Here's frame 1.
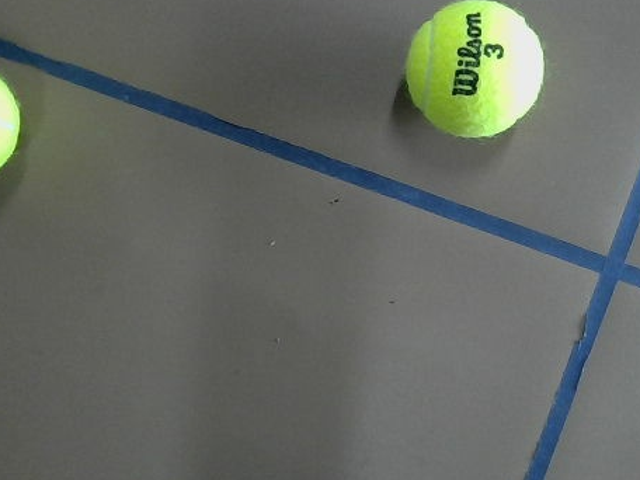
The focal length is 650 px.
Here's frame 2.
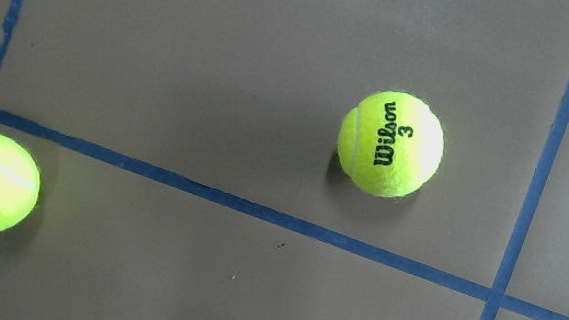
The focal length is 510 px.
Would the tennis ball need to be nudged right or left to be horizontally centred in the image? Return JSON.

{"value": "left"}

